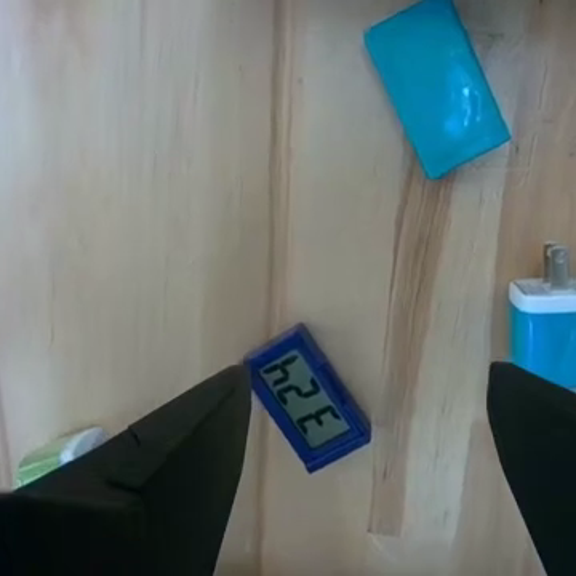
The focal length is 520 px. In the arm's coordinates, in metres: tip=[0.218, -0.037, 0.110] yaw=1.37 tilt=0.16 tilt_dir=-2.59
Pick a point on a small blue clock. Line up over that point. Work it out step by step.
Small blue clock: pixel (308, 399)
Where the gripper would land: (380, 272)
Error right in the image ≈ -0.031 m
Error up in the image ≈ -0.056 m
Image right, in the arm's axes = (cos(yaw), sin(yaw)) = (cos(1.37), sin(1.37)) = (0.199, 0.980)
Image up, in the arm's axes = (-sin(yaw), cos(yaw)) = (-0.980, 0.199)
Move = error right · image right + error up · image up = -0.031 · (0.199, 0.980) + (-0.056) · (-0.980, 0.199) = (0.049, -0.042) m
New position = tip + move = (0.218, -0.037) + (0.049, -0.042) = (0.267, -0.079) m
Distance to move = √(0.049² + (-0.042)²) = 0.065 m
Lined up already (within 0.02 m)? 0.065 ≥ 0.02, so no
